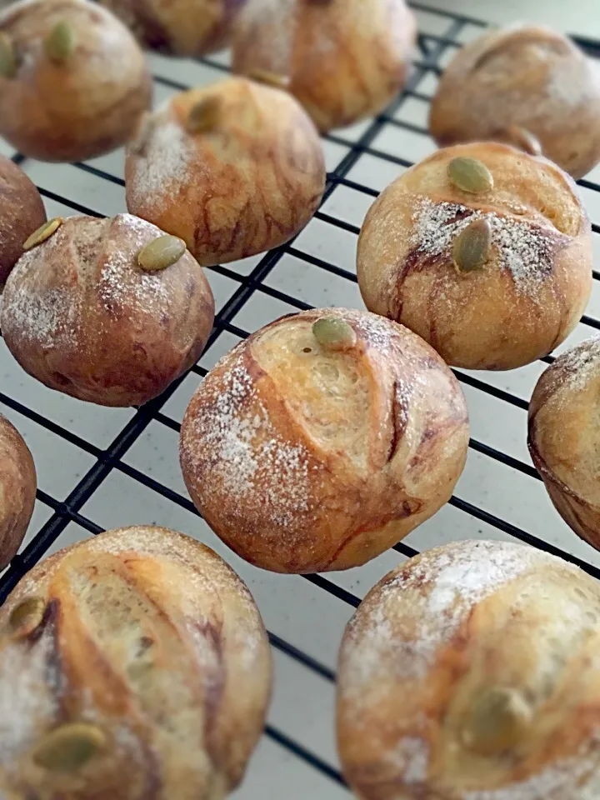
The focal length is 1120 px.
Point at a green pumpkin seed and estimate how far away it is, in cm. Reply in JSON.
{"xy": [69, 747], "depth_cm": 19.4}
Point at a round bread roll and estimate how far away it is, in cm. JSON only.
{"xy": [322, 441], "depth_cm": 22.7}
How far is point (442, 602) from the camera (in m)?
0.21
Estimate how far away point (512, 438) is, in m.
0.29
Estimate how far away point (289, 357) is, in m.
0.24
